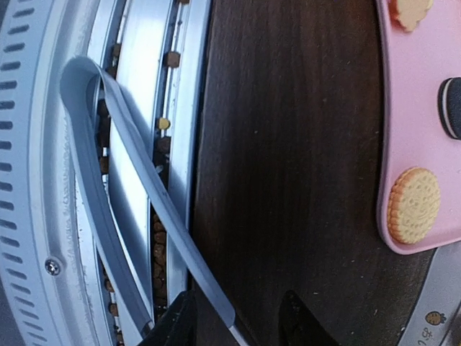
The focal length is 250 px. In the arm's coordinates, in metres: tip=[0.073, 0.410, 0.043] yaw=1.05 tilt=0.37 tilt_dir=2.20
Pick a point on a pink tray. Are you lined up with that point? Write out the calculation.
Pink tray: pixel (421, 58)
Where the gripper would land: (228, 270)
Gap right in the image ≈ 0.136 m
Gap up in the image ≈ 0.128 m
Image right, in the arm's axes = (cos(yaw), sin(yaw)) = (cos(1.05), sin(1.05)) = (0.498, 0.867)
Image up, in the arm's axes = (-sin(yaw), cos(yaw)) = (-0.867, 0.498)
Move = gap right * image right + gap up * image up = 0.136 * (0.498, 0.867) + 0.128 * (-0.867, 0.498) = (-0.043, 0.182) m
New position = tip + move = (0.073, 0.410) + (-0.043, 0.182) = (0.030, 0.592) m
Distance to move = sqrt((-0.043)^2 + 0.182^2) = 0.187 m
Lined up (within 0.02 m)? 0.187 >= 0.02, so no
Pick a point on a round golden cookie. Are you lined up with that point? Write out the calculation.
Round golden cookie: pixel (413, 205)
Where the gripper would land: (228, 270)
Gap right in the image ≈ 0.113 m
Gap up in the image ≈ 0.029 m
Image right, in the arm's axes = (cos(yaw), sin(yaw)) = (cos(1.05), sin(1.05)) = (0.498, 0.867)
Image up, in the arm's axes = (-sin(yaw), cos(yaw)) = (-0.867, 0.498)
Move = gap right * image right + gap up * image up = 0.113 * (0.498, 0.867) + 0.029 * (-0.867, 0.498) = (0.031, 0.112) m
New position = tip + move = (0.073, 0.410) + (0.031, 0.112) = (0.104, 0.522) m
Distance to move = sqrt(0.031^2 + 0.112^2) = 0.116 m
Lined up (within 0.02 m)? 0.116 >= 0.02, so no
